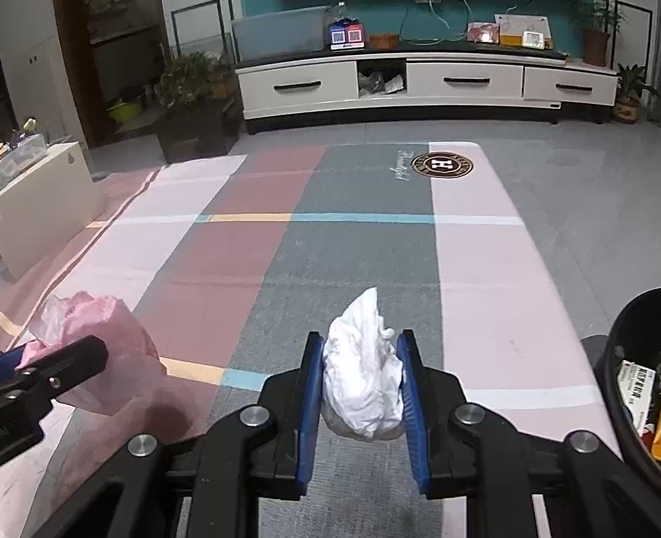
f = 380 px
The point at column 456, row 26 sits 1.665 m from the camera.
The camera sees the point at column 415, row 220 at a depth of 0.385 m.
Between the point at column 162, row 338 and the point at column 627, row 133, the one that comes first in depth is the point at column 162, row 338.
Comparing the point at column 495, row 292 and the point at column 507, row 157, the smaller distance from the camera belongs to the point at column 495, row 292.
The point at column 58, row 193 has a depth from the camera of 0.427 m.
